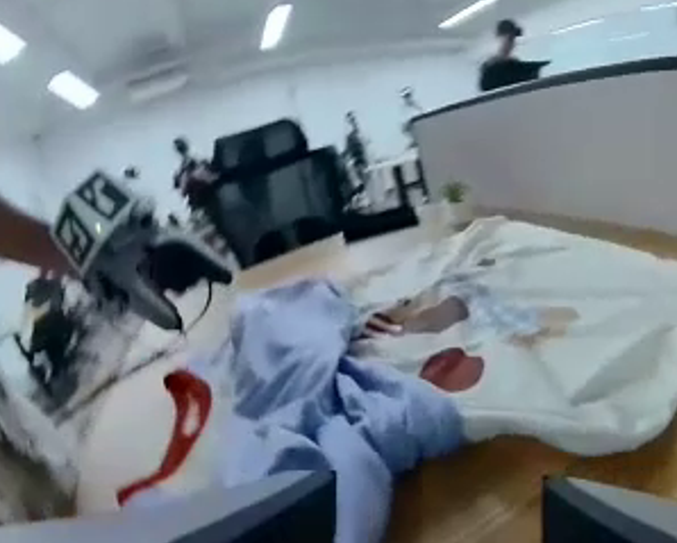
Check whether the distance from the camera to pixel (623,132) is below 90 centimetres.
yes

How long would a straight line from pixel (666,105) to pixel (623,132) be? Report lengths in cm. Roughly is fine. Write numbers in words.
eight centimetres

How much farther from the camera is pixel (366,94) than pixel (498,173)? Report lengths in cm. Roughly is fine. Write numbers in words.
four hundred seventy-one centimetres

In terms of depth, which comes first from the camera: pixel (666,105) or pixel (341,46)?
pixel (666,105)

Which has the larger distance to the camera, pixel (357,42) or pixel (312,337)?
pixel (357,42)

